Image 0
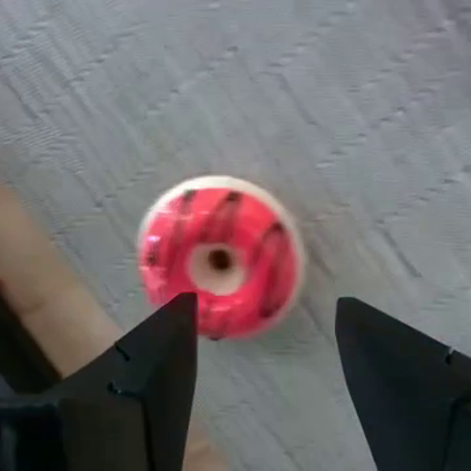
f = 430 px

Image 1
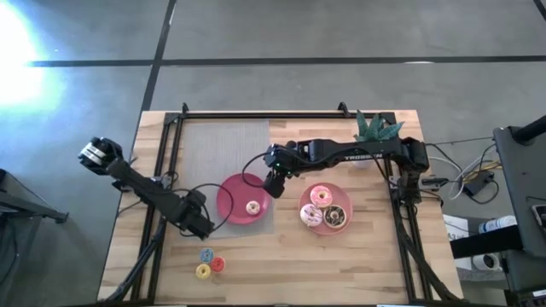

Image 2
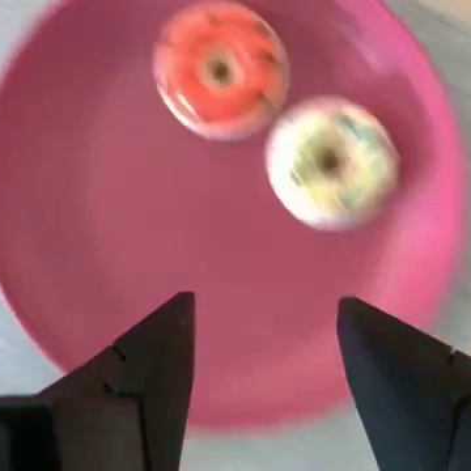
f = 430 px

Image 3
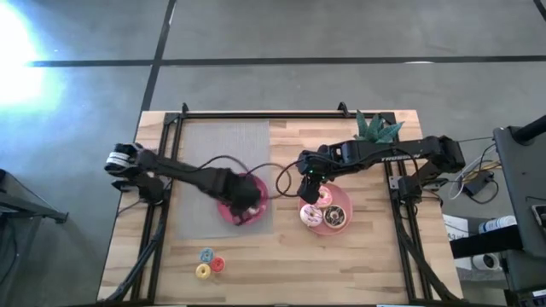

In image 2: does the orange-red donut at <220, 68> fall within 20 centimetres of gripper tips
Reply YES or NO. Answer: YES
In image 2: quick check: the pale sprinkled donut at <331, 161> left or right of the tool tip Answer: right
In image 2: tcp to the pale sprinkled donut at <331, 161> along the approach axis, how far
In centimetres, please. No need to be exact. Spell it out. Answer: seven centimetres
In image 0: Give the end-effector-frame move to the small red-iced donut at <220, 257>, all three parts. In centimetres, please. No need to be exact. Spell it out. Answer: left: one centimetre, up: one centimetre, forward: two centimetres
